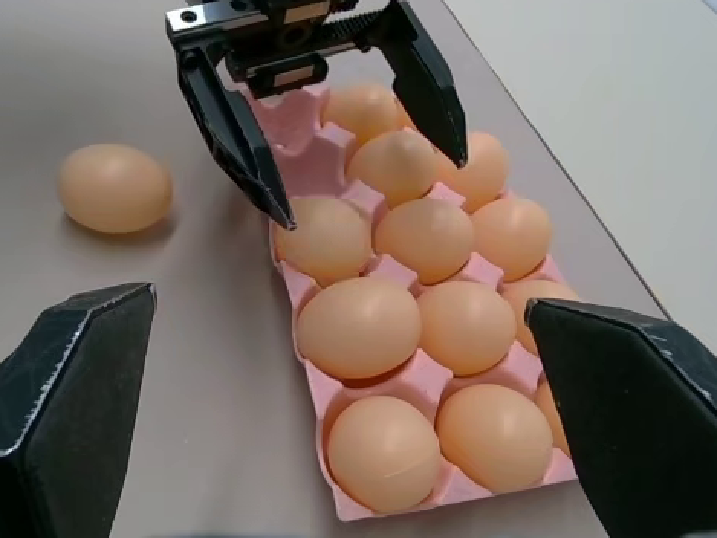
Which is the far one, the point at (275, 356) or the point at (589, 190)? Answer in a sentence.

The point at (589, 190) is the more distant one.

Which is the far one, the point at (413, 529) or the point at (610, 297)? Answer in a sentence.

The point at (610, 297) is the more distant one.

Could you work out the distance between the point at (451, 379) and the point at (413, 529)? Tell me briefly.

0.057 metres

